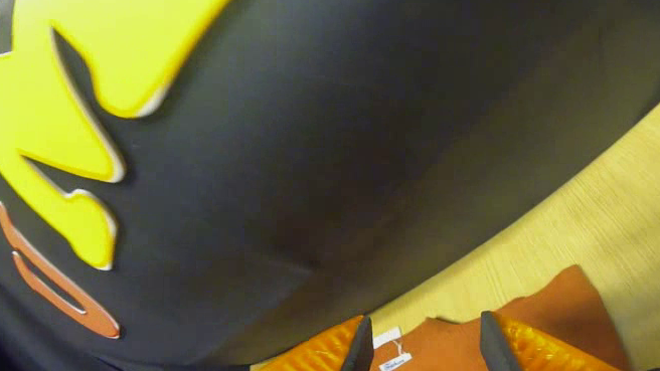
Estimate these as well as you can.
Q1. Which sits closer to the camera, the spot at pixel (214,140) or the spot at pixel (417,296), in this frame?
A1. The spot at pixel (214,140).

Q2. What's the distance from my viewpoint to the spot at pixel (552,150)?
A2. Around 26.3 centimetres.

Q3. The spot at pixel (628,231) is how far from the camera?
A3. Around 22.1 centimetres.

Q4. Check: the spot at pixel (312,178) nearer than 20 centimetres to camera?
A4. No.

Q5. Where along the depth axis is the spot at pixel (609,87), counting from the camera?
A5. Around 20.9 centimetres.

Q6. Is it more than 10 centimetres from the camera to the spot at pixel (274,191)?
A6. Yes.

